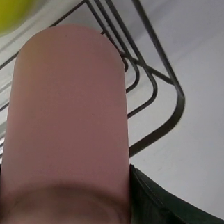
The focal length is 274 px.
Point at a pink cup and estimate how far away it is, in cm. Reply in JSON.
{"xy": [66, 134], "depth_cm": 12.1}
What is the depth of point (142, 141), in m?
0.326
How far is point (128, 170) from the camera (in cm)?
13.7
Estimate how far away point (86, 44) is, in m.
0.155
